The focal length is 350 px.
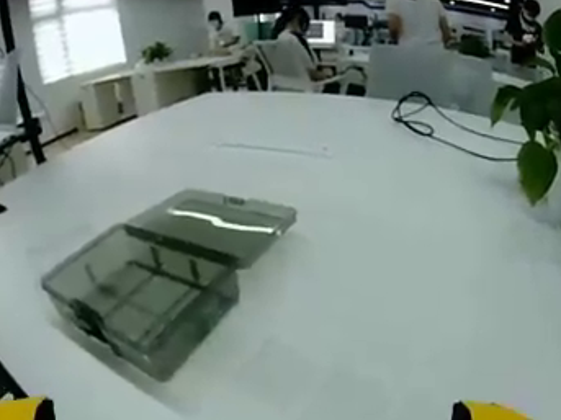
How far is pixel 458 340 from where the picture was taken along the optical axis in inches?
9.73

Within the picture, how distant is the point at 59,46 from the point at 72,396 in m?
5.397

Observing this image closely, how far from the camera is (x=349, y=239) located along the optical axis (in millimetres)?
385

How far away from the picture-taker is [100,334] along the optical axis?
0.780ft

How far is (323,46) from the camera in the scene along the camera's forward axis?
104.52 inches

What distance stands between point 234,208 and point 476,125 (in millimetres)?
787

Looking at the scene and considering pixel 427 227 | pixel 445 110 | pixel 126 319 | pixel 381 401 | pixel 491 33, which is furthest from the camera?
pixel 491 33

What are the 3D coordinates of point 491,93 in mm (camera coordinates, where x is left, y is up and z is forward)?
(-723, 416, 984)

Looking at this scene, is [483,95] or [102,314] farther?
[483,95]

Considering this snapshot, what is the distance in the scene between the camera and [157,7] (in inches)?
200.44

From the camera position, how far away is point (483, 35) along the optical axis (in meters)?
4.425

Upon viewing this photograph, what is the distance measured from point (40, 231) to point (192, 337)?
1.239 ft

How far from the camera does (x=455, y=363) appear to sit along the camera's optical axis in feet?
0.745

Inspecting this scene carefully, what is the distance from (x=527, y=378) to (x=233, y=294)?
0.266 metres

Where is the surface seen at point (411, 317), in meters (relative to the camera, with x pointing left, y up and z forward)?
(-0.115, -0.090, 0.274)

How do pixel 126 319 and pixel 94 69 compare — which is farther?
pixel 94 69

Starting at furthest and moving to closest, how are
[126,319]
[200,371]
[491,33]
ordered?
[491,33] > [126,319] > [200,371]

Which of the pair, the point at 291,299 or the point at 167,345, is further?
the point at 291,299

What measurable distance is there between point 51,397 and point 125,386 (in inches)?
2.73

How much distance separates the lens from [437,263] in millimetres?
337

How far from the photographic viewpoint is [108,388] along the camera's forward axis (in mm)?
219

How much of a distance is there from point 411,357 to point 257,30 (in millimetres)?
3899

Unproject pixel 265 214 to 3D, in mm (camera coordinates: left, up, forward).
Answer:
(17, -5, 394)
